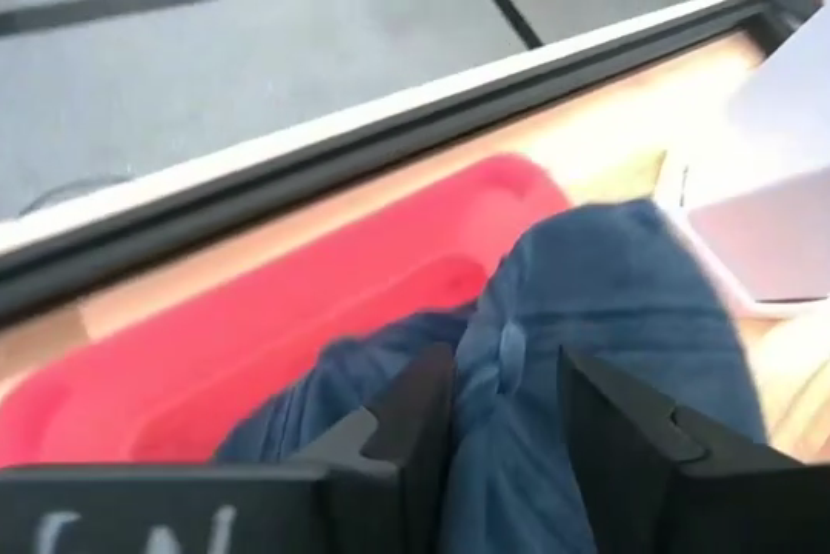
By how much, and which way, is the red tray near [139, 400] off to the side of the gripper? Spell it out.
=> Left: twelve centimetres.
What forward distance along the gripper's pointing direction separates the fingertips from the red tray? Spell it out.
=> Five centimetres.
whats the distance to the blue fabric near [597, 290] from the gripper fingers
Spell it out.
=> Four centimetres.
